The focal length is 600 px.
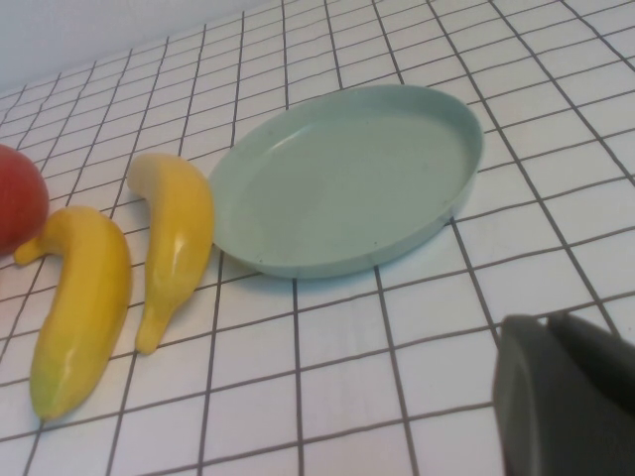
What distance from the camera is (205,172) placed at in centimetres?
49.8

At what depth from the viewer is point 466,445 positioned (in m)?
0.254

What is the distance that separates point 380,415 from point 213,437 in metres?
0.083

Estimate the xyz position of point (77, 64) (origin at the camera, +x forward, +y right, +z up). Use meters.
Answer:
(0.814, -0.319, 0.250)

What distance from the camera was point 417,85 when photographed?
50.2 cm

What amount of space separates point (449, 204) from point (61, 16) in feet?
2.107

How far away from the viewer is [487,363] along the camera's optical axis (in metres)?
0.281

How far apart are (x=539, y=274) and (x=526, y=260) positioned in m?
0.012

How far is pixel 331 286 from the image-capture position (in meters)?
0.350

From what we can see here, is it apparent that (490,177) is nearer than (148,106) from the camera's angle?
Yes

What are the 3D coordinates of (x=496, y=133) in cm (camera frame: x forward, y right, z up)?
(41.7, 12.4, 8.1)

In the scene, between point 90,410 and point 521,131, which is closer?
point 90,410

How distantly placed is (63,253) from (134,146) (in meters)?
0.177

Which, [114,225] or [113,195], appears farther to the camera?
[113,195]

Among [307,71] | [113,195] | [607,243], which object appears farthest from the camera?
[307,71]

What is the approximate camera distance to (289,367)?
314mm

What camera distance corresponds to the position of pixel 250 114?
1.819 ft

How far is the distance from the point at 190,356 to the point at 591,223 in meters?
0.232

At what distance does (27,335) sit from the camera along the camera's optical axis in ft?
1.317

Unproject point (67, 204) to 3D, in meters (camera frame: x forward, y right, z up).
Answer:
(0.524, -0.214, 0.040)

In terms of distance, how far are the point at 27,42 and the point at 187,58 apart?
0.239 meters

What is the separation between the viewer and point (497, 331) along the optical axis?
0.292 meters

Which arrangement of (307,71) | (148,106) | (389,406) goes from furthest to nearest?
(148,106)
(307,71)
(389,406)
